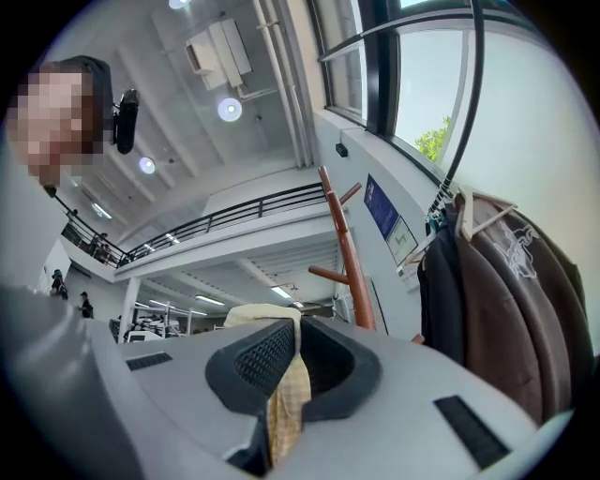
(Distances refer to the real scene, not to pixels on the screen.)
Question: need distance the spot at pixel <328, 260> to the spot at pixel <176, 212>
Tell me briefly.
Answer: About 5.51 meters, straight-line.

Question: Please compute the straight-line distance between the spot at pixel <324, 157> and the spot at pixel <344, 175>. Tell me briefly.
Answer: Around 1.18 meters, point to point.

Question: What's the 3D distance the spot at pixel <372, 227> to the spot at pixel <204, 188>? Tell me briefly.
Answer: Estimated: 5.00 meters.

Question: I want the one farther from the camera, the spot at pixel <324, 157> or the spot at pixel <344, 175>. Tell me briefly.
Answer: The more distant is the spot at pixel <324, 157>.

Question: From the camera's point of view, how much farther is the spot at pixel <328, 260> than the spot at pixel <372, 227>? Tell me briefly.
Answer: by 2.13 meters

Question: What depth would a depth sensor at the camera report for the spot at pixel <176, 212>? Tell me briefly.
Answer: 4.19 meters.

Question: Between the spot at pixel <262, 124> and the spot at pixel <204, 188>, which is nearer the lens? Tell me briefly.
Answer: The spot at pixel <262, 124> is closest.

